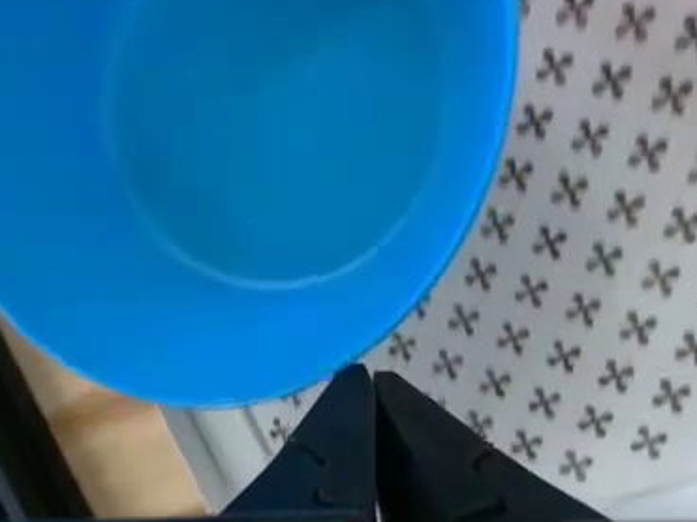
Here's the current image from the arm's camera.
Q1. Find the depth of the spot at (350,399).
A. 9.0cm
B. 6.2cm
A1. A

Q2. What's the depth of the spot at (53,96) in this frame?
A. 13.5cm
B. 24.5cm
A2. A

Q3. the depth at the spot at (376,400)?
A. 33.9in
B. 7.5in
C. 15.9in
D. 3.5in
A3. D

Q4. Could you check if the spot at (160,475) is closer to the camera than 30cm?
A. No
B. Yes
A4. B

